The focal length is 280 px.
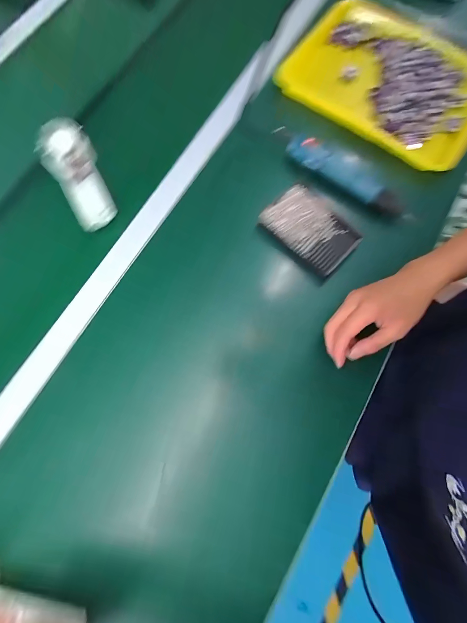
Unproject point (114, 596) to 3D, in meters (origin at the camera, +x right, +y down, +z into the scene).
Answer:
(-0.146, 0.349, 0.342)

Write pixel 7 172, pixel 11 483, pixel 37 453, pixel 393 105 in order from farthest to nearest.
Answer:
1. pixel 7 172
2. pixel 393 105
3. pixel 37 453
4. pixel 11 483

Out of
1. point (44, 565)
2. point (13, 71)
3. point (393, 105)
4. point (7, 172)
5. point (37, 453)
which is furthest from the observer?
point (7, 172)

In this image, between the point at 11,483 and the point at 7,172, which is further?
the point at 7,172

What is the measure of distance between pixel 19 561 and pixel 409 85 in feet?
2.933

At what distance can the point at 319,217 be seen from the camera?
1.428 ft

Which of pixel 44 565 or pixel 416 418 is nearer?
pixel 44 565

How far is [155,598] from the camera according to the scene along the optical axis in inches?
13.96

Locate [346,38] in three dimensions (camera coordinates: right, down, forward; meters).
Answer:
(0.216, -0.519, 0.532)

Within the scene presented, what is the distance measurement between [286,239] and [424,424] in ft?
1.175

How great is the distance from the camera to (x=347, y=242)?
17.00 inches

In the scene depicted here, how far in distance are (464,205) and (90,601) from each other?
47.33 inches

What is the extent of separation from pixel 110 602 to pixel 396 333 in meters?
0.474

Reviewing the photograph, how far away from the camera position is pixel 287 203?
1.421 ft

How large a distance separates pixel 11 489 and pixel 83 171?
1.517 feet

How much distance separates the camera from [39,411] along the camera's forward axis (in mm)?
441

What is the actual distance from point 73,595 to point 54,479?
5.41 inches

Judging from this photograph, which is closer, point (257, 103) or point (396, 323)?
point (396, 323)

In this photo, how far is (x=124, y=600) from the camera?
34.3cm

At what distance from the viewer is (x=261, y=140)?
18.46 inches

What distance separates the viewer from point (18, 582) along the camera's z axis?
31.9 centimetres

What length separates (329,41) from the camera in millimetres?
529

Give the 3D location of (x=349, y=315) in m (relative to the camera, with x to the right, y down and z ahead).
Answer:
(0.142, 0.005, 0.342)
